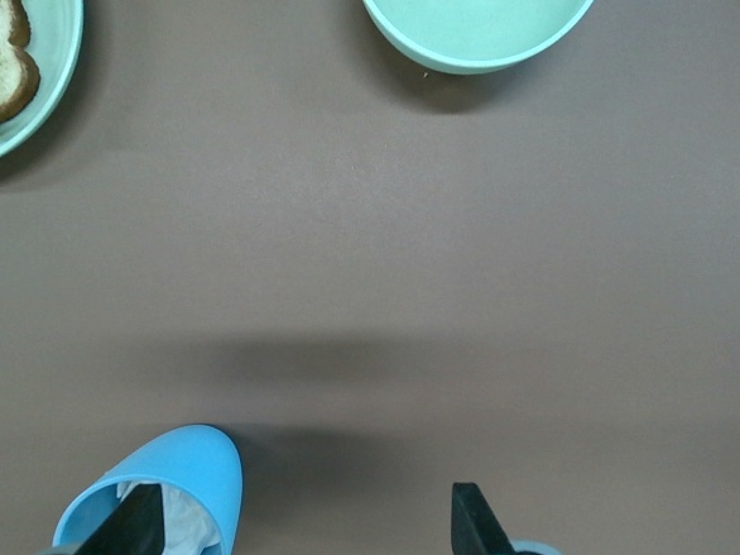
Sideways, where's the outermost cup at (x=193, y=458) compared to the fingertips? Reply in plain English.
Seen from the wrist camera, the outermost cup at (x=193, y=458) is offset from the fingertips by 68 millimetres left.
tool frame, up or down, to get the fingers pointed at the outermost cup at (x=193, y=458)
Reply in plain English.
In the tool frame, the vertical direction toward the outermost cup at (x=193, y=458) is down.
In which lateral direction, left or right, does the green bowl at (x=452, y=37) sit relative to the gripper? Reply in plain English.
Measured against the claw, the green bowl at (x=452, y=37) lies right.
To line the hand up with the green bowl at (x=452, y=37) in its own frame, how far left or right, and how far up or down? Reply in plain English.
Aligning the claw with the green bowl at (x=452, y=37) in the gripper's frame takes 76 millimetres right and 209 millimetres up.
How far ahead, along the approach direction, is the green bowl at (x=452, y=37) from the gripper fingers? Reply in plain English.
In the pointing direction, the distance still to close between the jaws and the green bowl at (x=452, y=37) is 139 millimetres.
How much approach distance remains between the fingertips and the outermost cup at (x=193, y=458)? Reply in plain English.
To be level with the outermost cup at (x=193, y=458), the gripper must still advance 94 millimetres.
